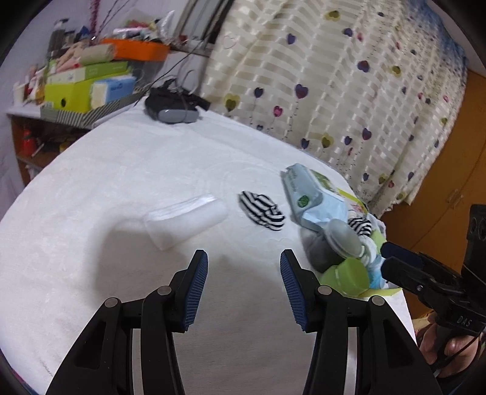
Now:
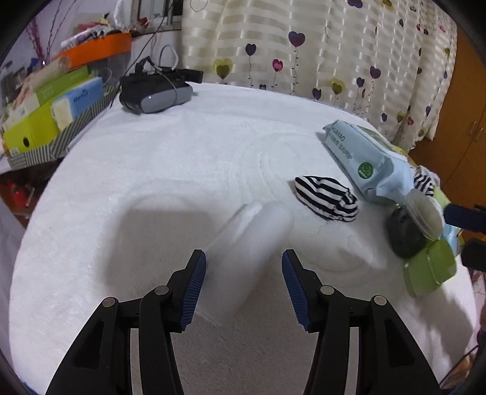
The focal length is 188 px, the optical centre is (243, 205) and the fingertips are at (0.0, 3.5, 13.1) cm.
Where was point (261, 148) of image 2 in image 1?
[230, 169]
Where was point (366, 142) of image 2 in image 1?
[309, 180]
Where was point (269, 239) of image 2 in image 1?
[204, 219]
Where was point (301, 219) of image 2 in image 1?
[235, 216]
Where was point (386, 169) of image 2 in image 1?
[318, 202]
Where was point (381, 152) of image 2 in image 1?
[317, 188]
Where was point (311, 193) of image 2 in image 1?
[249, 203]
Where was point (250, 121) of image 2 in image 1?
[231, 150]
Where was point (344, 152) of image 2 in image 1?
[292, 186]
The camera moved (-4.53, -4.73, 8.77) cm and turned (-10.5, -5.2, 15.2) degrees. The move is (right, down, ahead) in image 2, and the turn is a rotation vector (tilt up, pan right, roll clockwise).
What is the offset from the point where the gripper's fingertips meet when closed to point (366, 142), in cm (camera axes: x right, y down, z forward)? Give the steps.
In image 1: (309, 180)
Lens distortion: too large to triangulate
Estimated depth ≈ 20.6 cm
Right of the camera ≈ 16.9 cm
Down from the camera ≈ -8.8 cm
Offset = (right, down, depth) - fingertips = (16.9, -8.8, 20.6) - (0.0, 3.5, 13.1) = (16.9, -12.3, 7.5) cm
Is that point where the fingertips would close? no
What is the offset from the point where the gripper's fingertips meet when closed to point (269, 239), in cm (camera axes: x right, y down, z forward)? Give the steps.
In image 1: (204, 219)
Lens distortion: small
Corrected for the turn = (204, 219) rotated by (10.5, 5.2, -15.2) degrees = (222, 192)
Shift in x = 222 - 269 = -47 px
Pixels from centre = 222 - 243 = -21 px
Depth = (focal length * move right - pixels from centre * move ahead) / shift = (188 * (-4.53) - (-21) * 8.77) / (-47) = (-851.64 - (-184.17)) / (-47) = -667.47 / (-47) = 14.2 cm
Right of the camera = (x - centre x) * depth / focal length = (269 - 243) * 14.2 / 188 = 2.0 cm
Down from the camera = (y - centre y) * depth / focal length = (239 - 205) * 14.2 / 188 = 2.6 cm
Offset = (right, down, depth) - fingertips = (2.0, 2.6, 14.2) - (0.0, 3.5, 13.1) = (2.0, -0.9, 1.1) cm
Is that point where the fingertips would close? maybe
